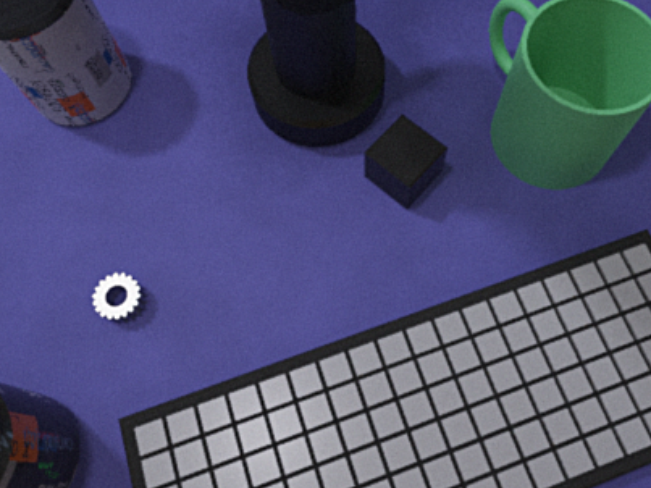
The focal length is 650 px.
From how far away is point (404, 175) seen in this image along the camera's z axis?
420mm

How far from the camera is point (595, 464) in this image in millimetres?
380

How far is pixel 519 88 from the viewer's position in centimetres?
38.8

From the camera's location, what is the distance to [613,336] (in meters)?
0.400

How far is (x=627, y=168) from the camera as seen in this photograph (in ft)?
1.493

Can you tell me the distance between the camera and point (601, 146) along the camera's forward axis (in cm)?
39.4
